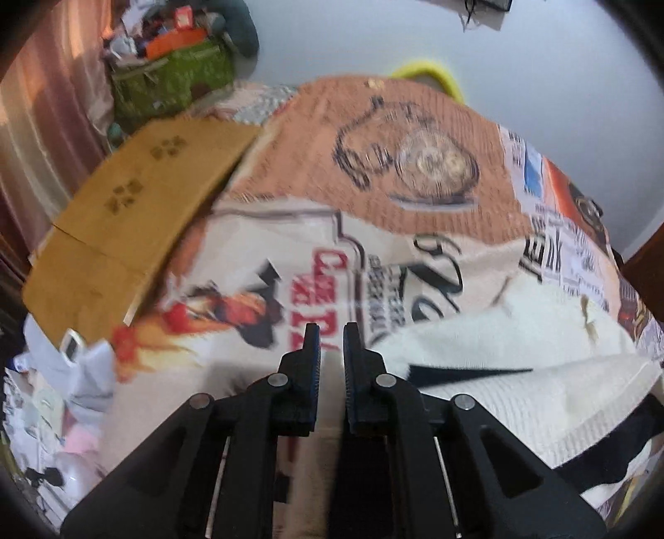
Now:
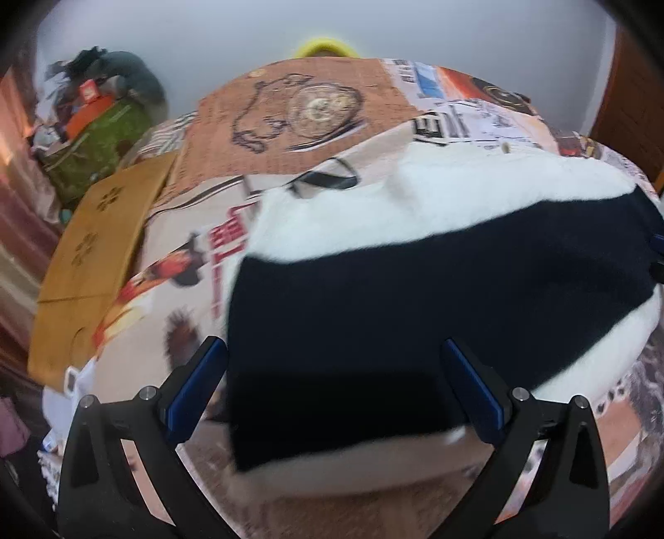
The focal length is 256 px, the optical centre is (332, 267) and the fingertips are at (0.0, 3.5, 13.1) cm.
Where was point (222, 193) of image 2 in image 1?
[311, 223]
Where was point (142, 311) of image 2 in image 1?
[196, 358]
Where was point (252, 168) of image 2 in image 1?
[350, 206]
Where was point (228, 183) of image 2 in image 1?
[320, 214]
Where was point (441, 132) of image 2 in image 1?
[541, 259]
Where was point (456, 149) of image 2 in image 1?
[552, 294]
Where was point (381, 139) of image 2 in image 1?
[495, 253]
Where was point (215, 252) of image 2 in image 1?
[294, 310]
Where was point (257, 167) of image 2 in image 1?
[356, 207]
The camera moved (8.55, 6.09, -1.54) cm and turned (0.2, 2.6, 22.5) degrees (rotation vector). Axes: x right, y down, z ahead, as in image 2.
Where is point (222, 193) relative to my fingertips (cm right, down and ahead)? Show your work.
In image 1: (311, 223)
Lens distortion: too large to triangulate
Depth ~ 28.9 cm
Right of the camera ~ -13.8 cm
Down from the camera ~ -9.3 cm
Offset = (right, down, depth) - fingertips = (-13.8, -9.3, 28.9) - (0.0, 3.5, 13.1) = (-13.8, -12.8, 15.8) cm
Is that point where the fingertips would close? no
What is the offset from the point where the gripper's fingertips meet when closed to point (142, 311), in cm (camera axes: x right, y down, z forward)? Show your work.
In image 1: (196, 358)
Lens distortion: too large to triangulate
Depth ~ 16.4 cm
Right of the camera ~ -15.6 cm
Down from the camera ~ 3.6 cm
Offset = (right, down, depth) - fingertips = (-15.6, 3.6, 16.4) - (0.0, 3.5, 13.1) = (-15.6, 0.1, 3.3) cm
Is that point where the fingertips would close? no
